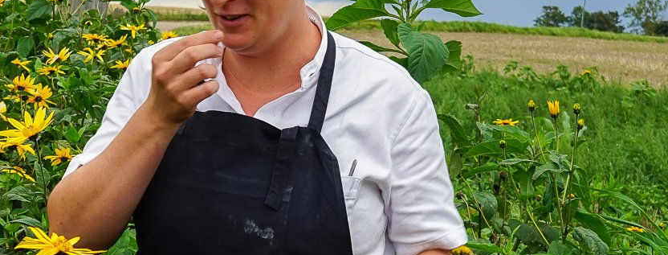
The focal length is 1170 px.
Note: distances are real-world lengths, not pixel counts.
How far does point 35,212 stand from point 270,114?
32.0 inches

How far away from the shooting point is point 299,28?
188cm

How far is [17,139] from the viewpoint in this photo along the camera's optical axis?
2.14 m

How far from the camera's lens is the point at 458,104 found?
737 centimetres

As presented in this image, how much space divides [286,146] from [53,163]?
1.21 metres

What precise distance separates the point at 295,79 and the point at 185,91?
28 cm

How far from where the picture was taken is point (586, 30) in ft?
76.2

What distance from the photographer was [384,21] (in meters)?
2.66

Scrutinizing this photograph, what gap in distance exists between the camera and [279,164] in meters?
1.78

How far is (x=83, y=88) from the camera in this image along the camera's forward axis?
3.49 m

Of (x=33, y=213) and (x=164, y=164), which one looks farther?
(x=33, y=213)

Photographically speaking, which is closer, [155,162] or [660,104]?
[155,162]

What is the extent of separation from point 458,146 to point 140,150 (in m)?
1.14

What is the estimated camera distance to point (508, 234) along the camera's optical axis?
2768mm

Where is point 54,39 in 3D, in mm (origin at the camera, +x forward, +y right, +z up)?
(4393, -1054, 333)

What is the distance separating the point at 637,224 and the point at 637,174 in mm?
2693

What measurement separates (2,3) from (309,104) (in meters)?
2.78

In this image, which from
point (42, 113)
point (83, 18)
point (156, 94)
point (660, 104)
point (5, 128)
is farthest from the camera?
point (660, 104)

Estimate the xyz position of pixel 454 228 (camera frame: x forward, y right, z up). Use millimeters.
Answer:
(1837, 189, -160)

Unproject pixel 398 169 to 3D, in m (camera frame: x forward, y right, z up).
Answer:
(1.85, 0.10, -0.07)

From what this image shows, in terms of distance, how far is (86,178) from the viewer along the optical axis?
1.76 metres

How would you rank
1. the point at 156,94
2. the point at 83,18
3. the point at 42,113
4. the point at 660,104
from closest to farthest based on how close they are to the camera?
the point at 156,94 < the point at 42,113 < the point at 83,18 < the point at 660,104

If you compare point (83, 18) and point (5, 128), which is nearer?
point (5, 128)
